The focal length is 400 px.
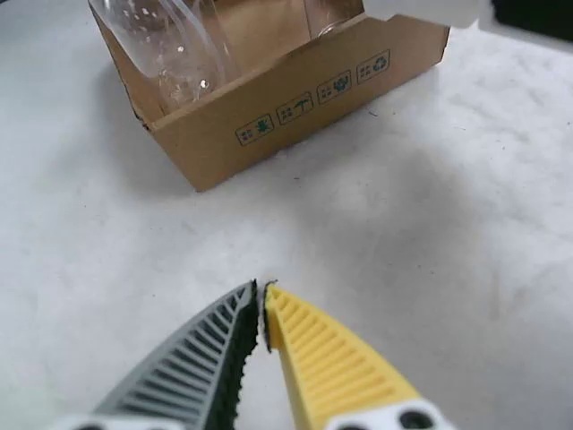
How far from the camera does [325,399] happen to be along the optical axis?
8.4 centimetres

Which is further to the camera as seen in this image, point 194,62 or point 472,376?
point 194,62

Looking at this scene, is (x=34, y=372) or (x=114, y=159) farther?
(x=114, y=159)

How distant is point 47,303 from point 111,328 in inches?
1.72

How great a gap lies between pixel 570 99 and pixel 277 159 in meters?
0.148

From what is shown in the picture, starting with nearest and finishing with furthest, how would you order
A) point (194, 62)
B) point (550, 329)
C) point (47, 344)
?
1. point (550, 329)
2. point (47, 344)
3. point (194, 62)

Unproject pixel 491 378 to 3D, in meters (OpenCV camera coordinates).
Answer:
(0.079, 0.062, 0.156)

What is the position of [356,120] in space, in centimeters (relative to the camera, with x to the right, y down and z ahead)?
(3.8, -5.3, 22.1)

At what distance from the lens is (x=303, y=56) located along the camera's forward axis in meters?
0.185

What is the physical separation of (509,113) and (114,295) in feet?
0.715

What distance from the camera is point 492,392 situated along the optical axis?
154 millimetres

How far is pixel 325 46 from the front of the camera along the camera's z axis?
186 millimetres

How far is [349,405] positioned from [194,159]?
15.2 cm

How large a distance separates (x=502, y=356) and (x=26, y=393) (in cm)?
21.2

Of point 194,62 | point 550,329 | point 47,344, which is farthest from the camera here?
point 194,62

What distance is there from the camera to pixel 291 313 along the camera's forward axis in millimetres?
114

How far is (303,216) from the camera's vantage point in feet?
0.666

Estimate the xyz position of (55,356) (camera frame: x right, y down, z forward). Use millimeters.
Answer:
(-112, 68, 196)

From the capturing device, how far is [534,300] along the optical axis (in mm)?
162

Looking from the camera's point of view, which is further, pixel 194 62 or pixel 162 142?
pixel 194 62

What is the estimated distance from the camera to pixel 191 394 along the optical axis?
0.083m

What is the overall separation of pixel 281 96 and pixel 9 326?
7.24 inches

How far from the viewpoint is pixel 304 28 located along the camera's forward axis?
272 millimetres
